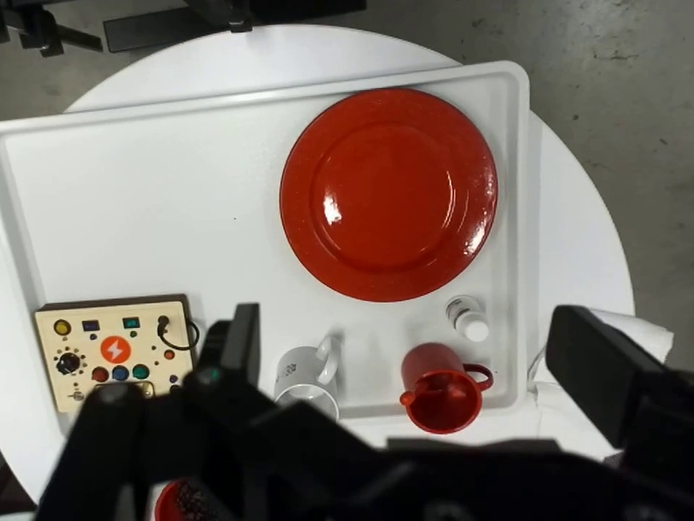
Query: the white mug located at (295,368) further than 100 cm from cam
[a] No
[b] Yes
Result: a
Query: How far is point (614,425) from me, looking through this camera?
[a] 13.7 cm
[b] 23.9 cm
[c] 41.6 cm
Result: a
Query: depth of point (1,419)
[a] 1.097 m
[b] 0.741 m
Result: b
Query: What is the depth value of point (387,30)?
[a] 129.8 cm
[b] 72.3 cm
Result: a
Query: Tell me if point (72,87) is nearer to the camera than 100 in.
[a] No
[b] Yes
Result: b
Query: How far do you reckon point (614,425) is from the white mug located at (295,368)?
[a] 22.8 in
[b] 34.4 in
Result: a
